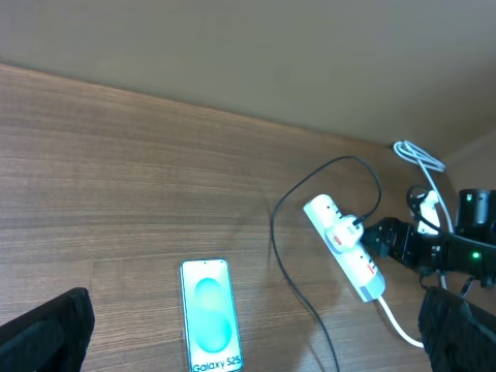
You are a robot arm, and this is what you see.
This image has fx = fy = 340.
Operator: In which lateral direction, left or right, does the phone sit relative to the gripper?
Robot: left
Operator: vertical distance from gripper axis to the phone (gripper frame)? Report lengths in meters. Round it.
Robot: down 0.27 m
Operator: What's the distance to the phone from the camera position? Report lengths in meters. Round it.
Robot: 0.44 m
